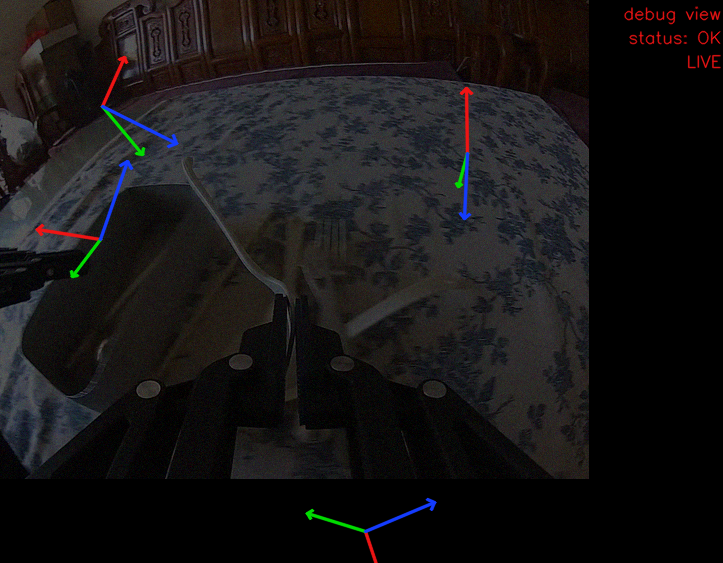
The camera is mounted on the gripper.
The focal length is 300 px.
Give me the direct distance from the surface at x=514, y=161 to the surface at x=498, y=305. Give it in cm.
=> 22.5cm
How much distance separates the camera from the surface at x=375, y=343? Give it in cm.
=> 18.6cm
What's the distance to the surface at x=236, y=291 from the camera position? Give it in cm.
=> 23.5cm
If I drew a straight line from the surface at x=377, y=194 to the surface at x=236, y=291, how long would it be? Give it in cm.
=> 16.6cm
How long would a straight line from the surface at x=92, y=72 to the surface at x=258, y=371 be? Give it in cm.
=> 226.3cm
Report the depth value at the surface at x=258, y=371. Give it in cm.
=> 8.0cm
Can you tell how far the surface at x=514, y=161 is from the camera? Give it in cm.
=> 29.1cm
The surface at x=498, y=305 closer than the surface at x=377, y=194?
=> Yes
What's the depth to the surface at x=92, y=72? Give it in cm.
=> 142.8cm
